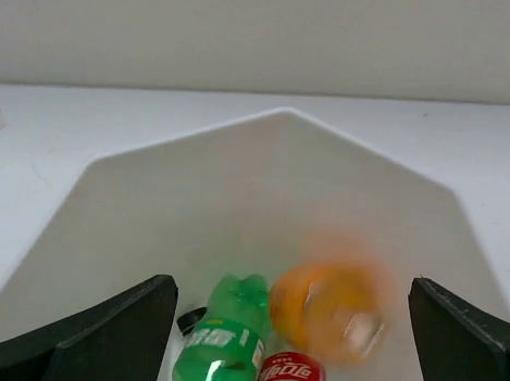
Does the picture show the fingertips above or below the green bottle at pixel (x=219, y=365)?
above

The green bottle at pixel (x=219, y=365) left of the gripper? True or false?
true

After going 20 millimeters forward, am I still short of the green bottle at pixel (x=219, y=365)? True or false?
true

